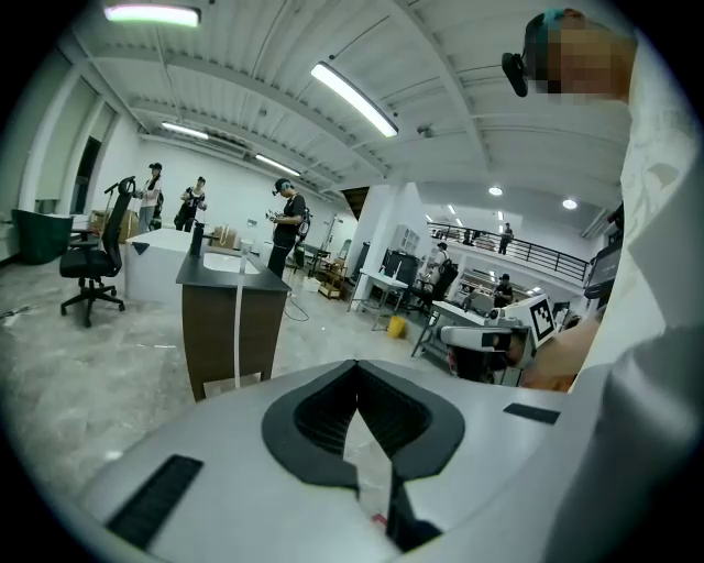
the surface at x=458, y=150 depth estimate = 6 feet
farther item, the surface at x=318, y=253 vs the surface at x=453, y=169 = the surface at x=318, y=253
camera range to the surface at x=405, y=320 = 8 feet
